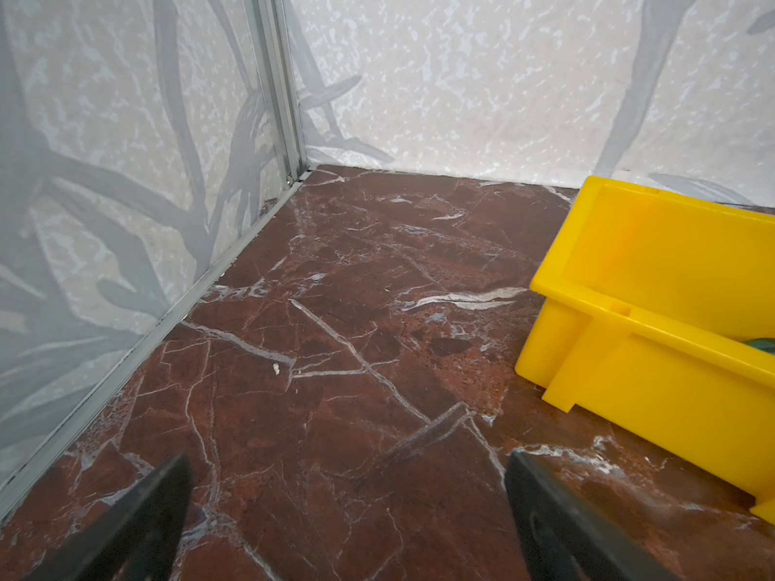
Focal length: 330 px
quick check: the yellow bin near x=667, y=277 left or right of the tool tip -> It's right for the yellow bin near x=667, y=277.
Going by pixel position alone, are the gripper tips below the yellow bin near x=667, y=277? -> Yes.
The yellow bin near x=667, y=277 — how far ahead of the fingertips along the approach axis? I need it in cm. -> 12.8 centimeters ahead.
